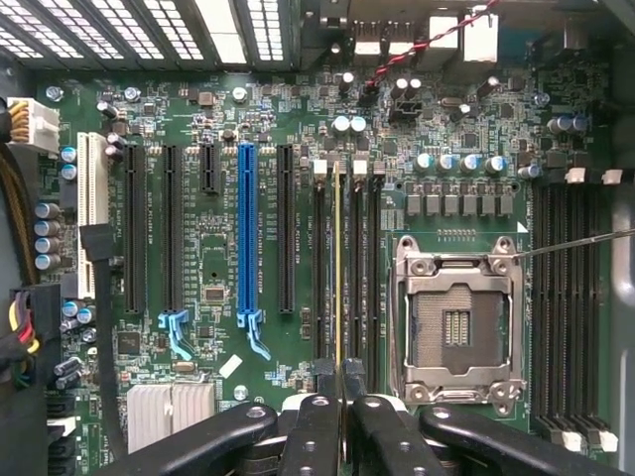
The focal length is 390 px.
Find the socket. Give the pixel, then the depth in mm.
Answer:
[458, 328], 219 mm

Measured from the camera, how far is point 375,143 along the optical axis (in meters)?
0.218

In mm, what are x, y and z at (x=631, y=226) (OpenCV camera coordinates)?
(177, -9, 217)

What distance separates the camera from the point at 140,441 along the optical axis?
20.5 cm

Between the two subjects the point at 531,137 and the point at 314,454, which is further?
the point at 531,137

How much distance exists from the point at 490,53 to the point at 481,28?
0.042 ft

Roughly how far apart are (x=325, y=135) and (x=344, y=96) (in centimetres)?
2.4

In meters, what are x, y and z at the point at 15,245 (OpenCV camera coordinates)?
(-0.159, 0.001, 0.204)

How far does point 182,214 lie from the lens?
21.2 cm

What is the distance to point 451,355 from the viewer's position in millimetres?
217

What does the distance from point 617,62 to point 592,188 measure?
0.239 feet

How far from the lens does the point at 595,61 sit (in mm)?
223

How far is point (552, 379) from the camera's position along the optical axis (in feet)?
0.723

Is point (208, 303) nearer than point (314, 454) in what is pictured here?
No

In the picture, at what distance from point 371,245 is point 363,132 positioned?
0.063 metres

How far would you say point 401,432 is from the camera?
91mm

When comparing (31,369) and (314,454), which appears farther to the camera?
(31,369)

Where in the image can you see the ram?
(338,258)

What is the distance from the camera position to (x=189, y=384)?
21.4 centimetres
